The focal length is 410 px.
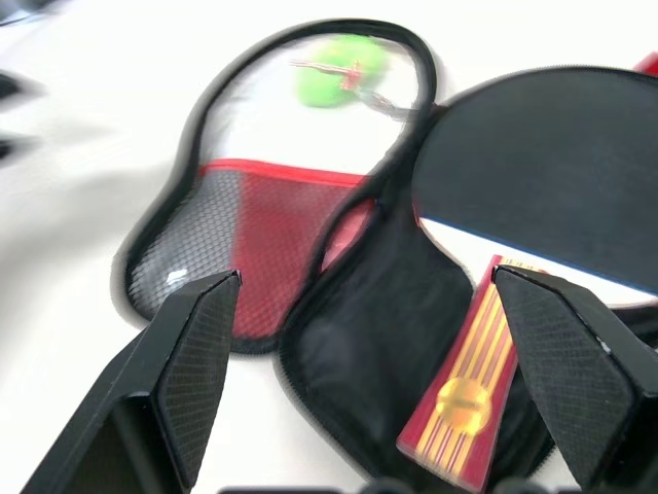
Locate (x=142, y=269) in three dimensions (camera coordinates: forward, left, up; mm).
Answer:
(229, 103, -13)

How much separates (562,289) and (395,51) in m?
0.251

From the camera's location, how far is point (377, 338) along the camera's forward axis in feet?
0.581

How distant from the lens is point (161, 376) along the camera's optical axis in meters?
0.063

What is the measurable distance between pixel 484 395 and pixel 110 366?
142 mm

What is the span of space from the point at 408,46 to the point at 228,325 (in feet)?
0.852

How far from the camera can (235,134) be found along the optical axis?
0.277m

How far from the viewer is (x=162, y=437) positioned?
0.205 feet

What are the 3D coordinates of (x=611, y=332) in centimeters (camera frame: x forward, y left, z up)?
(6.9, -4.9, -1.5)

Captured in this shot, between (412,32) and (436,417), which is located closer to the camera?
(436,417)

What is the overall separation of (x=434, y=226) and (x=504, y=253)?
0.114ft

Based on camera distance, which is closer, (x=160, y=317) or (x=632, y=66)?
(x=160, y=317)

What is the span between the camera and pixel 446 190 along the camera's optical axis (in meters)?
0.211

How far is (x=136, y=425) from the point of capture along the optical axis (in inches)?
2.36

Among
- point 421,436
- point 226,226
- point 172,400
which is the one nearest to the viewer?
point 172,400

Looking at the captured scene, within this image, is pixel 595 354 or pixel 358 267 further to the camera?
pixel 358 267

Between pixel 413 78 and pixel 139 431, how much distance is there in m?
0.263

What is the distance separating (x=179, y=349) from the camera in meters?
0.068

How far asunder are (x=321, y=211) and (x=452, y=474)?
0.140m

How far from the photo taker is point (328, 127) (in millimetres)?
263

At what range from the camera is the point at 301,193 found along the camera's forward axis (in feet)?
0.784

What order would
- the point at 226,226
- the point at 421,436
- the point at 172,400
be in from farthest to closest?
the point at 226,226
the point at 421,436
the point at 172,400

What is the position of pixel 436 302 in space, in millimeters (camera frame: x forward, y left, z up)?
(181, -50, -25)
